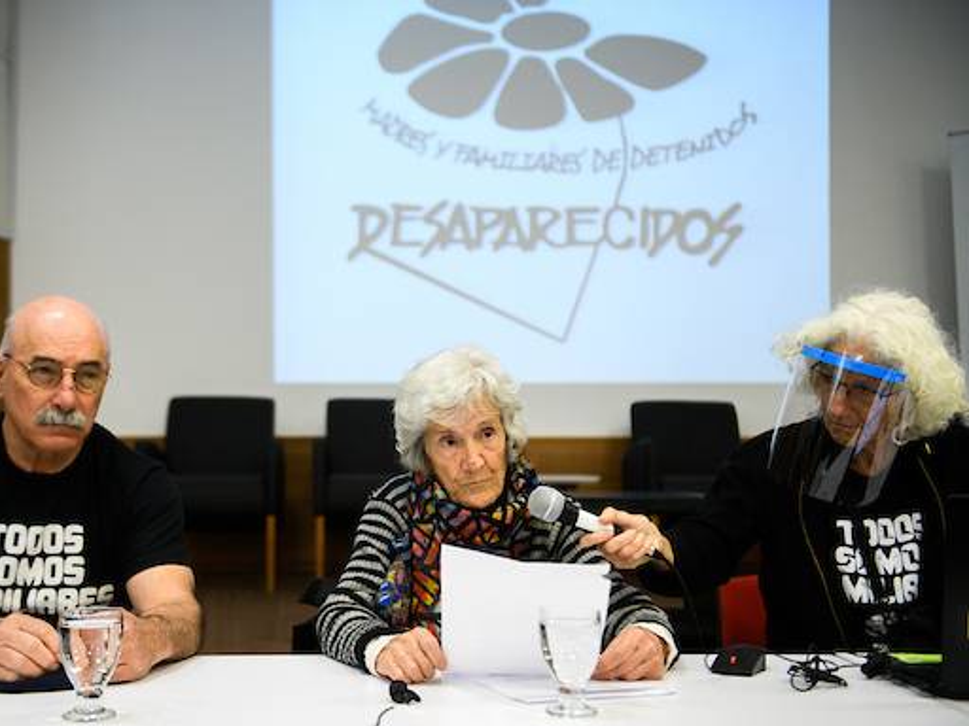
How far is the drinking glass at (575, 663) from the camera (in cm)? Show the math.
Edges: (571, 608), (571, 717)
True size ≈ 14.8 cm
Apparent size = 717 − 608 = 109 px
Focal length ≈ 1050 px
Distance from the camera = focal length × true size / apparent size = 1050 × 14.8 / 109 = 142.6 cm
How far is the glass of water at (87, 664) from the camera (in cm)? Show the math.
Edges: (90, 606), (90, 722)
True size ≈ 15.4 cm
Apparent size = 722 − 606 = 116 px
Distance from the camera = focal length × true size / apparent size = 1050 × 15.4 / 116 = 139.4 cm
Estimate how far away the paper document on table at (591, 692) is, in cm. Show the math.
Edges: (476, 685), (674, 693)
True size ≈ 29.8 cm
Apparent size = √((674 − 476)² + (693 − 685)²) = 198 px
Distance from the camera = focal length × true size / apparent size = 1050 × 29.8 / 198 = 158.0 cm
